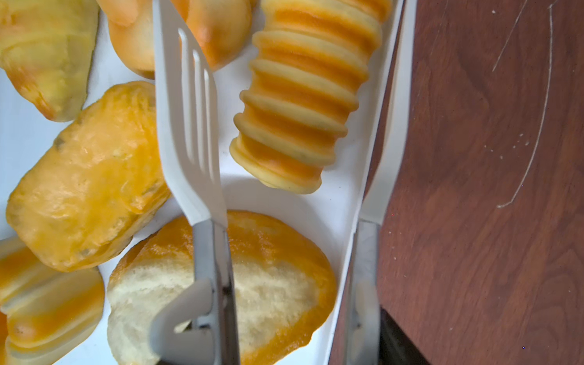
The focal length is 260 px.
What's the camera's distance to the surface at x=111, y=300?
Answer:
14.8 cm
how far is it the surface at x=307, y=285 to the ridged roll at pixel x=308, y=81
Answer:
10.0 cm
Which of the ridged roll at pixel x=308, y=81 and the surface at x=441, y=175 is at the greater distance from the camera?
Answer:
the surface at x=441, y=175
